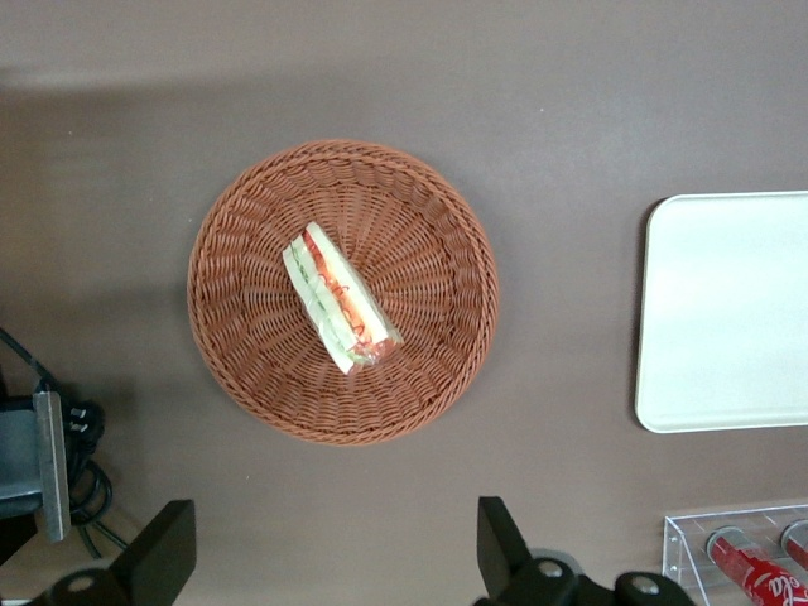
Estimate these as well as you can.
- Please work out how wide the round reddish-brown wicker basket is. Answer in centimeters. Tell me briefly.
- Roughly 29.2 centimeters.
- I want to know how far the round reddish-brown wicker basket is from the camera. Answer in centimeters. Tell me briefly.
- 49.3 centimeters or so.
- Please report the distance between the lens and the cream rectangular tray. Answer in centimeters. Tell me briefly.
- That's 53.8 centimeters.
- How far is the cream rectangular tray @ (725, 317) located from the round reddish-brown wicker basket @ (241, 366)? Answer in centimeters. Tell me briefly.
- It comes to 52.3 centimeters.
